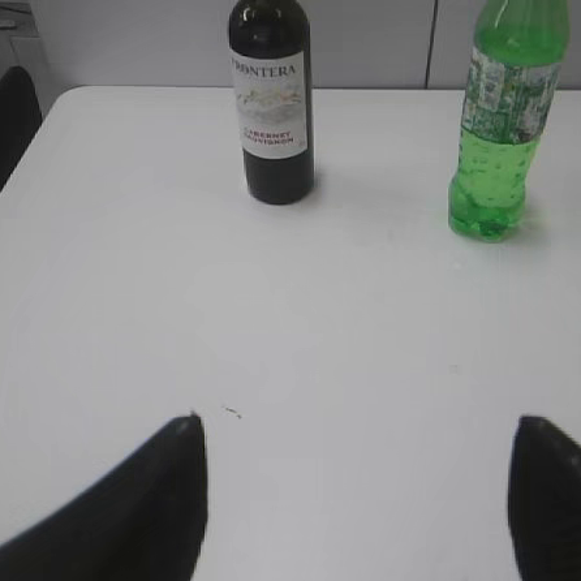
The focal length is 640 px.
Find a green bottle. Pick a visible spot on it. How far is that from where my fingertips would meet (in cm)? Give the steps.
Where the fingertips would meet: at (357, 467), depth ≈ 12.0 cm
Green bottle: at (520, 39), depth ≈ 40.1 cm
Ahead = object depth - fingertip depth = 40.1 - 12.0 = 28.1 cm
Right of the fingertips ≈ 10.6 cm
Down from the fingertips ≈ -19.1 cm
Distance = √(ahead² + right² + down²) = √(28.1² + 10.6² + (-19.1)²) = 35.6 cm
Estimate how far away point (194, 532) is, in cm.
11.1
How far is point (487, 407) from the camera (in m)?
0.409
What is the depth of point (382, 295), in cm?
47.7
